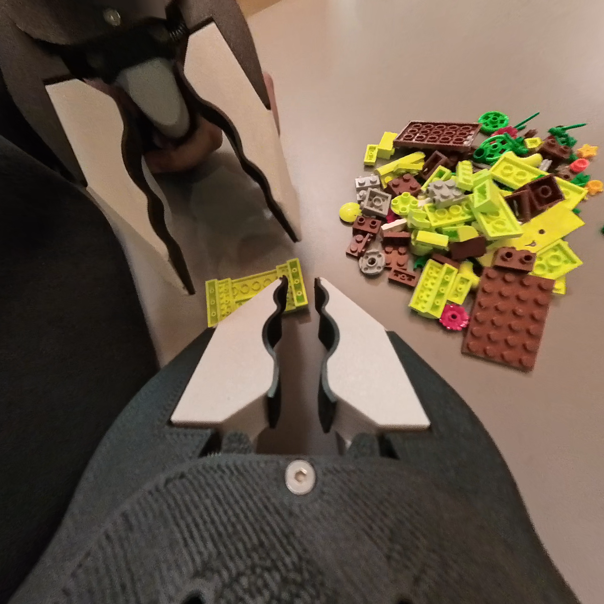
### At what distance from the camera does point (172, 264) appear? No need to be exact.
13 cm

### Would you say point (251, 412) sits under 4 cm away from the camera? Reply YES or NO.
NO

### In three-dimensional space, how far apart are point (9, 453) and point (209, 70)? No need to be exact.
18 cm

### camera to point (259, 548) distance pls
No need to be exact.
4 cm

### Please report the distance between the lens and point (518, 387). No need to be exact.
13 cm

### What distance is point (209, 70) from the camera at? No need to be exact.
12 cm

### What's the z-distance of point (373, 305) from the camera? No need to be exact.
15 cm

